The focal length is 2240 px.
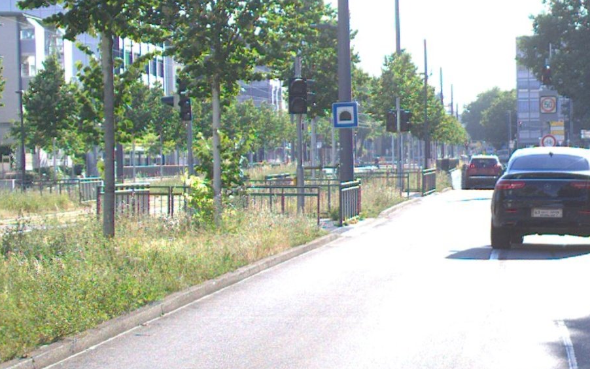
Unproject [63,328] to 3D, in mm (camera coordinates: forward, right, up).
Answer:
(17514, -1790, -1110)

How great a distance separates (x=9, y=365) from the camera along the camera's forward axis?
15635 millimetres

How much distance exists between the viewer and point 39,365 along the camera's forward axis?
612 inches

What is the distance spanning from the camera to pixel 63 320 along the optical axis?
18.2m

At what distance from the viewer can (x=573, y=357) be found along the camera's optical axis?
1732cm

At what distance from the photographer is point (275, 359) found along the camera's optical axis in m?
17.1

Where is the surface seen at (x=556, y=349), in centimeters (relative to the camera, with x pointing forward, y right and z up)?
(1798, 211, -132)

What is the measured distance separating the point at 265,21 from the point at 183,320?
15.8 m

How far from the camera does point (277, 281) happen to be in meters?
27.6

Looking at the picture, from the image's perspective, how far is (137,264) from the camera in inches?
1021

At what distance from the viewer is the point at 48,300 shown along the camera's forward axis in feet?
60.5

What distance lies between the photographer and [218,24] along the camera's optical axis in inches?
1424

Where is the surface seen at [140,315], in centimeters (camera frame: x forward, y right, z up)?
(2035, -139, -117)
